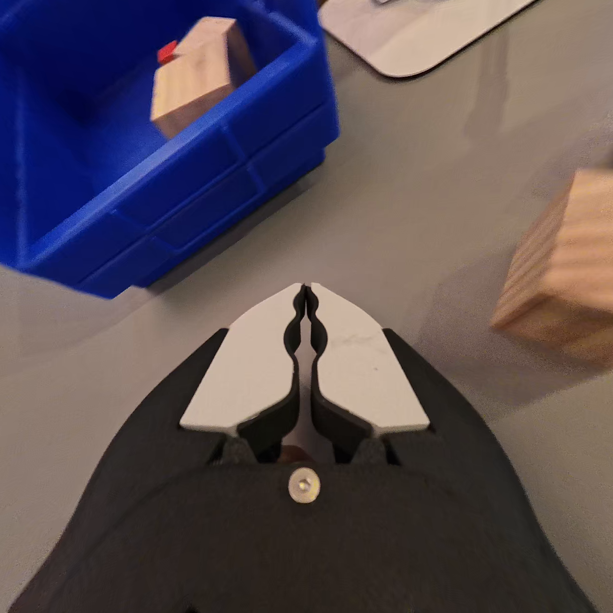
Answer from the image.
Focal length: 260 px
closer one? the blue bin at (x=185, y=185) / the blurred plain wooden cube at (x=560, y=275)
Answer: The closer one is the blurred plain wooden cube.
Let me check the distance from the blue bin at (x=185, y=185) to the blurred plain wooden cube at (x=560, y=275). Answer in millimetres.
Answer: Somewhere around 178 millimeters.
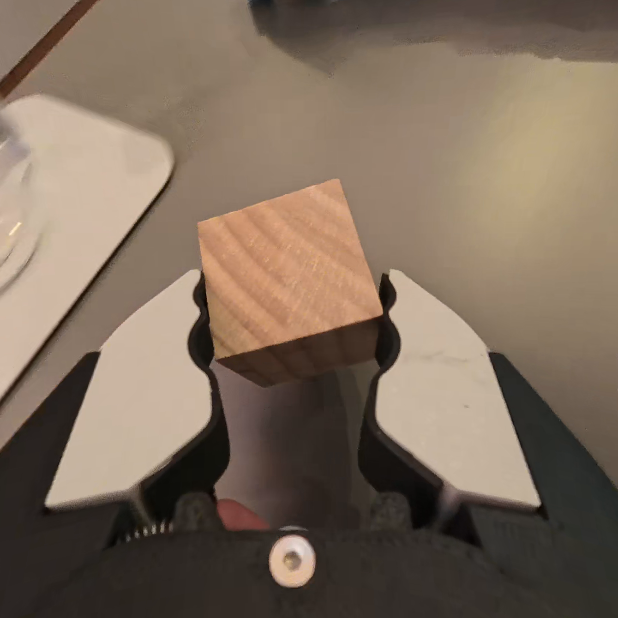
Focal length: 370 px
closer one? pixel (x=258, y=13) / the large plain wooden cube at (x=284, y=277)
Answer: The closer one is the large plain wooden cube at (x=284, y=277).
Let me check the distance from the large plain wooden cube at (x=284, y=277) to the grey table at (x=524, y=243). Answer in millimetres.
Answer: Somewhere around 137 millimeters.
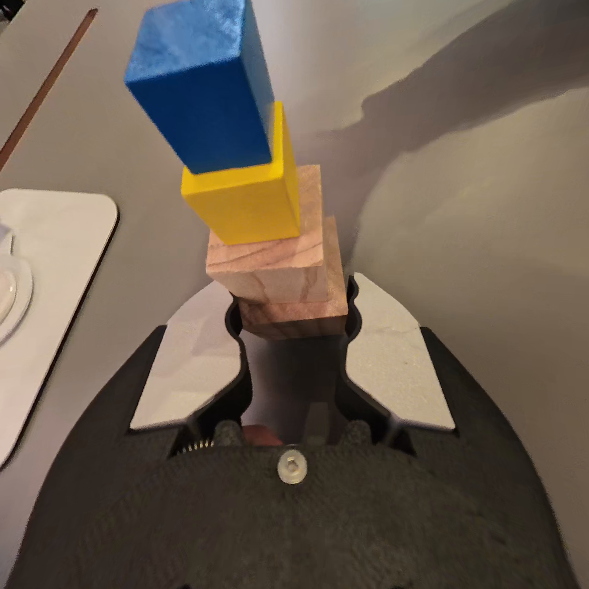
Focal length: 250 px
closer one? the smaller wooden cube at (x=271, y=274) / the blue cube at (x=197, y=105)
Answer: The closer one is the blue cube.
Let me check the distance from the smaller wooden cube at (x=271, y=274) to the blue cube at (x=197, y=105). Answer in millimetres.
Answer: Somewhere around 46 millimeters.
